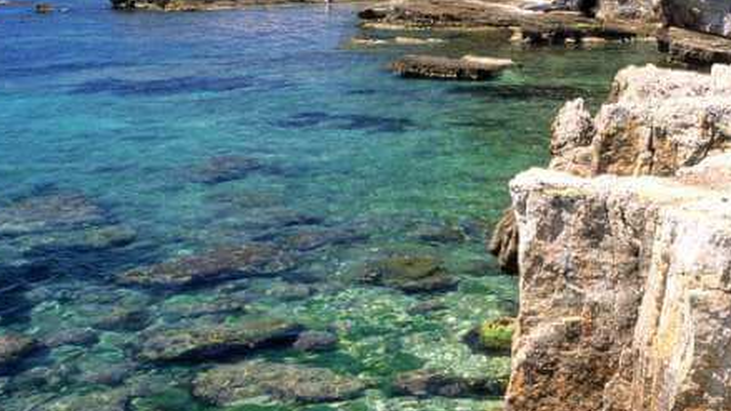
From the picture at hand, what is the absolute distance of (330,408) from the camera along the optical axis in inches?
517

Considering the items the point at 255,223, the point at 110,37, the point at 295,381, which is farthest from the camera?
the point at 110,37

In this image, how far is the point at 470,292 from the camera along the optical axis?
1658 centimetres

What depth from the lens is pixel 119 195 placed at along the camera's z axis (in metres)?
23.1

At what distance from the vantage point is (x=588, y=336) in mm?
9741

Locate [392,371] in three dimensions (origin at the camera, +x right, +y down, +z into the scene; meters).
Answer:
(0.39, 2.24, 13.92)

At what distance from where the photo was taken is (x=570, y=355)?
9805 millimetres

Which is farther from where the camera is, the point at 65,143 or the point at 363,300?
the point at 65,143

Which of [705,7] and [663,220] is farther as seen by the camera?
[705,7]

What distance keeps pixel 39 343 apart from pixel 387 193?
894 centimetres

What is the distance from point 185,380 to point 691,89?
437 inches

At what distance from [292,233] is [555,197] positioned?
423 inches

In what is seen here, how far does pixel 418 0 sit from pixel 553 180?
49046mm

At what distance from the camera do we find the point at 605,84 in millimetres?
33569

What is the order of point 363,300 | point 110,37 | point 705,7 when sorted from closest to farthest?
point 363,300 < point 705,7 < point 110,37

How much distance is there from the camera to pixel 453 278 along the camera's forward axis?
17173 millimetres

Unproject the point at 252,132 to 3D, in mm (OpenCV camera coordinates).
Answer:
(-3196, -2140, 29196)

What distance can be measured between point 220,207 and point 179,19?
40.3 m

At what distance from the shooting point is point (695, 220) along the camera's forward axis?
8207 mm

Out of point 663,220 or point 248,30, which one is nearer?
point 663,220

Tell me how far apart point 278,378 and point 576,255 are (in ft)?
18.4

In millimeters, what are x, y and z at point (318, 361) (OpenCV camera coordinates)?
(-613, 2157, 14433)

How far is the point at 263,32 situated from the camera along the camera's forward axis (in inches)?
2076
